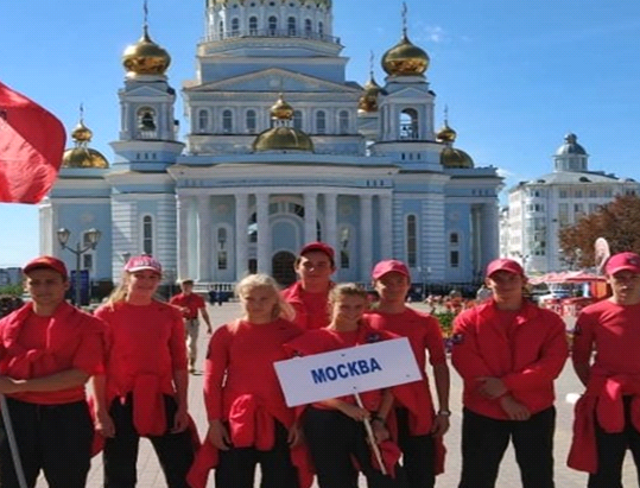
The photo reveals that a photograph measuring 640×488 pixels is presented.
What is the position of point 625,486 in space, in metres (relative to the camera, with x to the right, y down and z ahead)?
(2.58, 2.05, 9.27)

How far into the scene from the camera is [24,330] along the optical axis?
6.74 meters

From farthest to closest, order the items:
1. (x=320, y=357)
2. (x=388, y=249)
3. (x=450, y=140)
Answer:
(x=450, y=140)
(x=388, y=249)
(x=320, y=357)

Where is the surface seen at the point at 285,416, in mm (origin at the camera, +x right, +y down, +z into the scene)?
(-211, 1061, 6812)

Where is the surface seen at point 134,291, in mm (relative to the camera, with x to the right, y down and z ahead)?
(-1208, 309, 7223)

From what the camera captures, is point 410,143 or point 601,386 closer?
point 601,386

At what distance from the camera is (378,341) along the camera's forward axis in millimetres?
6729

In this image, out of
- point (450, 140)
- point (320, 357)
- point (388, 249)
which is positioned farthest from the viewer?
point (450, 140)

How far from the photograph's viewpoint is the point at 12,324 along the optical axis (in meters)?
6.75

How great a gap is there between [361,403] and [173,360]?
1.29 m

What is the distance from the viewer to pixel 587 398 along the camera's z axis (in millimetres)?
6878

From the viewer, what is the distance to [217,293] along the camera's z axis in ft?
195

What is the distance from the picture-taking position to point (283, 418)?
6805mm

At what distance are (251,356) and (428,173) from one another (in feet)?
202

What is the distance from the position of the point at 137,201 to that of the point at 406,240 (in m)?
16.6

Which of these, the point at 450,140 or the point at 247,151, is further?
the point at 450,140

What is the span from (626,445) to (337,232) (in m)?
58.1

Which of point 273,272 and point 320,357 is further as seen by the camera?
point 273,272

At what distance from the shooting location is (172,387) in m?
7.21

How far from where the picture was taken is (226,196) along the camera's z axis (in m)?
64.3

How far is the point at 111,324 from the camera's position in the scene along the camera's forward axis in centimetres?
718

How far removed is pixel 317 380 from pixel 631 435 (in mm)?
1998

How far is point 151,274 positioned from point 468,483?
2448 mm
